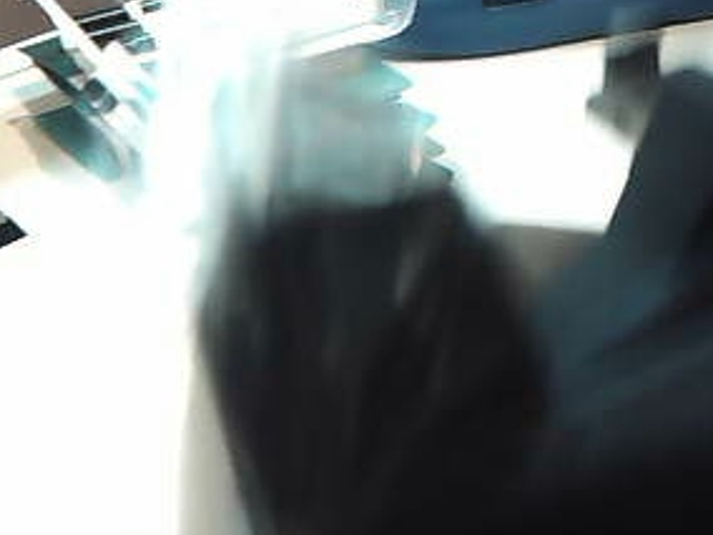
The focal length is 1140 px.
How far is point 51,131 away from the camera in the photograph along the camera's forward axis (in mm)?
574

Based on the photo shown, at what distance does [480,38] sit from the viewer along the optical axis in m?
0.628

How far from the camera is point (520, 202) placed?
0.525 metres

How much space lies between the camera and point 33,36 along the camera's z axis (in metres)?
0.603

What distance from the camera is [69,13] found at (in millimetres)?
511

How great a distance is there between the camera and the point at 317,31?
0.517 metres

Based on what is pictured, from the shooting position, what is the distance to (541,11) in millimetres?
626

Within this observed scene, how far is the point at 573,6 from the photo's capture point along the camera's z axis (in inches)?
24.75
